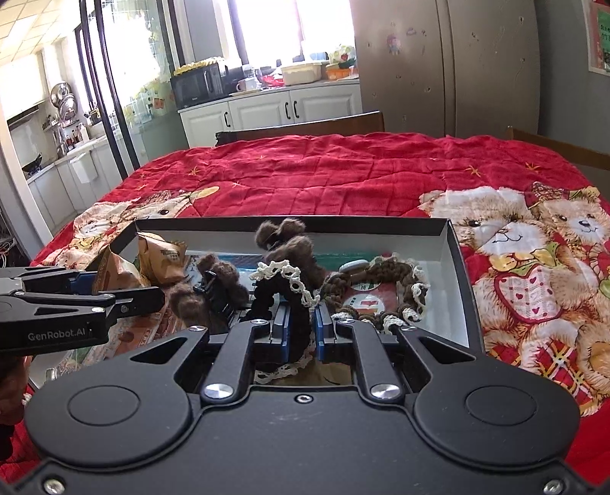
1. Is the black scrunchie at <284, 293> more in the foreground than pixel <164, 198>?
Yes.
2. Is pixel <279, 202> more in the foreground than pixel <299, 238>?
No.
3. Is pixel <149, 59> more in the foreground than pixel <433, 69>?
No.
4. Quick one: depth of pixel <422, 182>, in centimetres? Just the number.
32.9
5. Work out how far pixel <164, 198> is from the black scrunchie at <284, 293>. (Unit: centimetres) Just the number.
36.9
